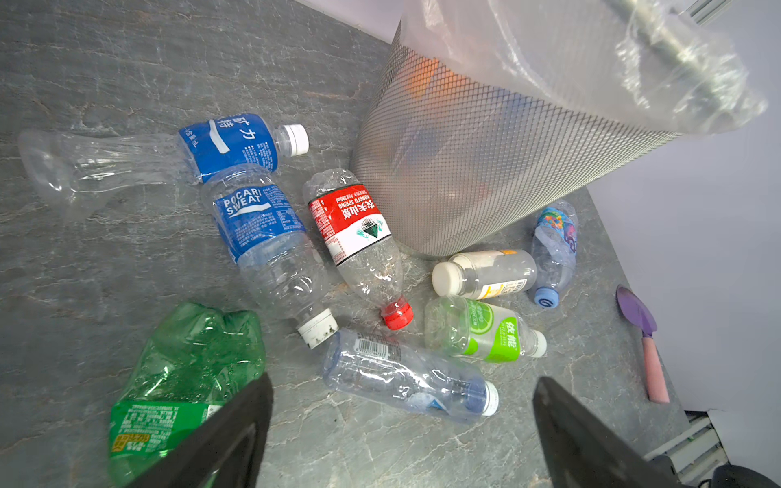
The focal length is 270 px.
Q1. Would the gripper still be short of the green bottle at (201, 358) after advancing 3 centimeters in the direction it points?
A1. Yes

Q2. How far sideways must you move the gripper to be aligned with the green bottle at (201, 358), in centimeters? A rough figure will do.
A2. 14 centimeters to the left

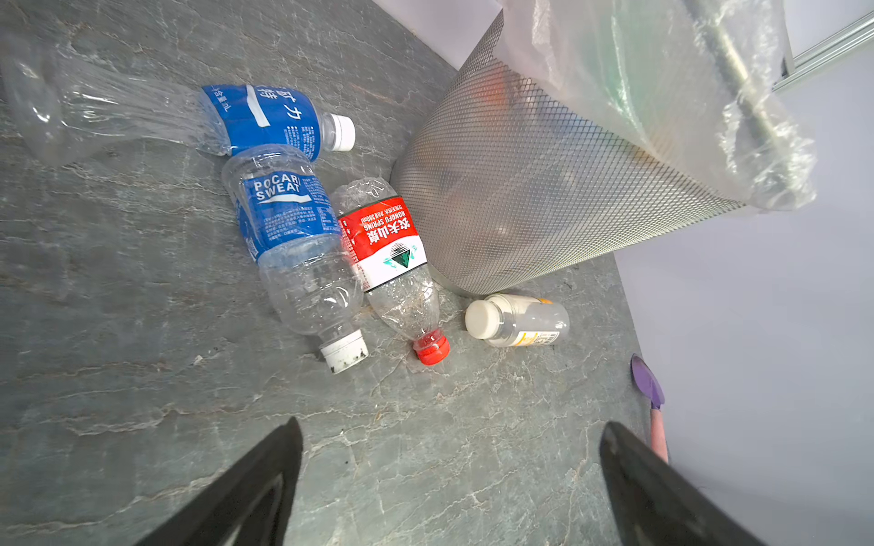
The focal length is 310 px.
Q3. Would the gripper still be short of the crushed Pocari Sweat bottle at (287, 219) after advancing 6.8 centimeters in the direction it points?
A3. Yes

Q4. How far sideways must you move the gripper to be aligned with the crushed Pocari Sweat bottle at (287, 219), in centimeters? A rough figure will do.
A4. 11 centimeters to the left

